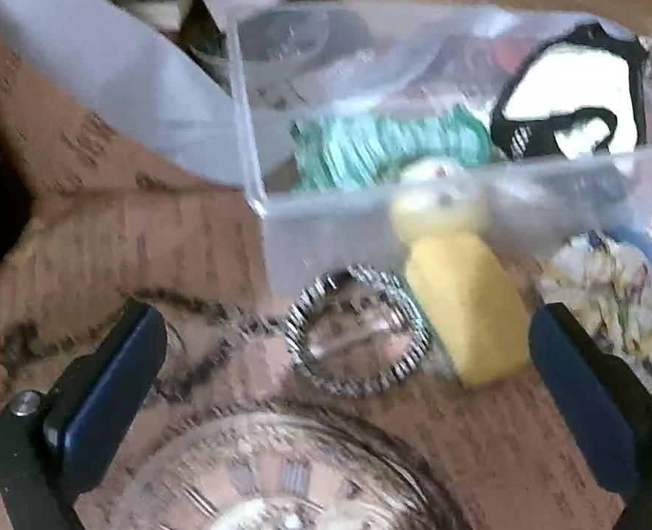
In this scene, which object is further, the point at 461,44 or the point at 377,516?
the point at 461,44

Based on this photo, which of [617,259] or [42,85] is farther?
[617,259]

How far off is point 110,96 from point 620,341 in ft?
0.949

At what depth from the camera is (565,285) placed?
7.63 inches

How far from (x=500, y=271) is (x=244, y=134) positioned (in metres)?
0.116

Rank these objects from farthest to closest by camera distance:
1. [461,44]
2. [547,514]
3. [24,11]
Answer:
[461,44]
[24,11]
[547,514]

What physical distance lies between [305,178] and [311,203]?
3.34 inches

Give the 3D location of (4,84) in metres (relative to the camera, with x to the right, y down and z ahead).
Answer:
(-0.169, -0.083, 0.178)

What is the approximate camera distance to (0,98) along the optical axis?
0.187 meters

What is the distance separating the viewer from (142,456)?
16.0 cm

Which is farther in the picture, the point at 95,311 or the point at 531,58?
the point at 531,58

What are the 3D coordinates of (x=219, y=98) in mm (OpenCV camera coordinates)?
(-69, -104, 270)

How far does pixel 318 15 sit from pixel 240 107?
117 millimetres

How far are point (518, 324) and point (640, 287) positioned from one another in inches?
3.66

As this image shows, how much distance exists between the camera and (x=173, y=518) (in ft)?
0.471

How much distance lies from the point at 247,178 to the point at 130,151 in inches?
3.55

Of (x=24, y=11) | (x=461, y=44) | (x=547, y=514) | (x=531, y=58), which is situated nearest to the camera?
(x=547, y=514)

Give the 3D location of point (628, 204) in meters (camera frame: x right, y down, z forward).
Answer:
(0.178, -0.028, 0.224)

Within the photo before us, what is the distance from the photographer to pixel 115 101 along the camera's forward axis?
0.735 ft

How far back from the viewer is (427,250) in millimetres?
183

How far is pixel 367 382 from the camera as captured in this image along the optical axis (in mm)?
190

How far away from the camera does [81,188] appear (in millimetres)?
227

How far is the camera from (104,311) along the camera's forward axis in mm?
200
